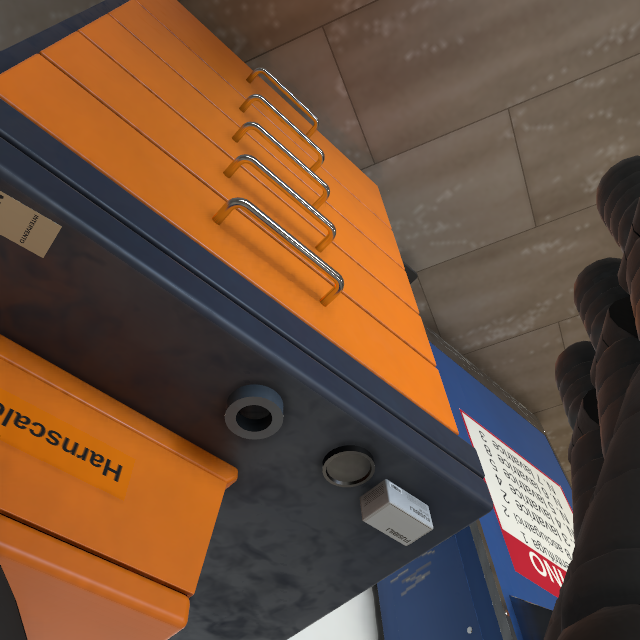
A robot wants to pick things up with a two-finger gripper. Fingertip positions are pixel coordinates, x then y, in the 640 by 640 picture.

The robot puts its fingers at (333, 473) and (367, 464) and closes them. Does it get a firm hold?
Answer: No

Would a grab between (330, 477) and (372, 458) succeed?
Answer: No

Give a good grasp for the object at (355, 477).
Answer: [[310, 467], [385, 459]]

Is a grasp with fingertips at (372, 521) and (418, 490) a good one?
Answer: Yes

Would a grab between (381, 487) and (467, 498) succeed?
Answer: No

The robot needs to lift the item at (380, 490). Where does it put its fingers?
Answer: [[369, 525], [425, 488]]

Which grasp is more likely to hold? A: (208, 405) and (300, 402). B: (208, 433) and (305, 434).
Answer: A

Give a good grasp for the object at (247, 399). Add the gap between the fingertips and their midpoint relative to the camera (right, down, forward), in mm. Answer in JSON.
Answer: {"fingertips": [[201, 399], [306, 416]], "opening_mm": 89, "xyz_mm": [-55, 74, 506]}

